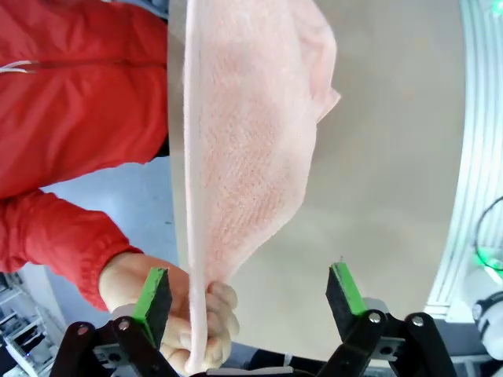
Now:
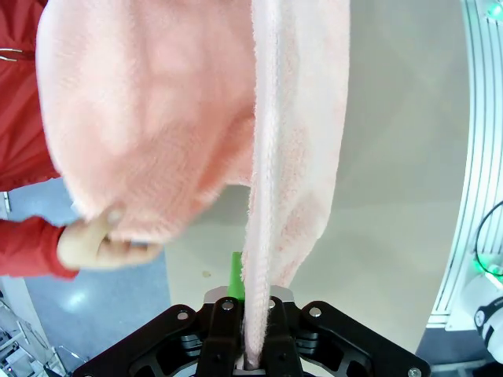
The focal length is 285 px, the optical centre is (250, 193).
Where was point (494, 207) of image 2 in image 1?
[495, 201]
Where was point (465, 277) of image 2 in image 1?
[466, 270]
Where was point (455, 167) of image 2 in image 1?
[449, 161]
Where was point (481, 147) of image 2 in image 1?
[482, 141]
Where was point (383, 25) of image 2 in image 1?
[377, 22]
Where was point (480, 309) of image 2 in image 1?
[478, 303]
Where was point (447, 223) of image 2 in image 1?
[441, 216]
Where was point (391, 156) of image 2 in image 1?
[385, 150]
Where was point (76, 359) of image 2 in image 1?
hidden
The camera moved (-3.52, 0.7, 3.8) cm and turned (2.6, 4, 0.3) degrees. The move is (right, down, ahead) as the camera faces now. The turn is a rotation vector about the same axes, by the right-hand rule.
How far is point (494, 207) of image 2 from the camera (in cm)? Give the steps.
In image 1: (495, 201)
Lens distortion: too large to triangulate
Depth by eye ≈ 51.8 cm
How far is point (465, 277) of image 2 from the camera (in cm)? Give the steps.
In image 1: (466, 270)
Lens distortion: too large to triangulate
Depth by eye ≈ 57.2 cm
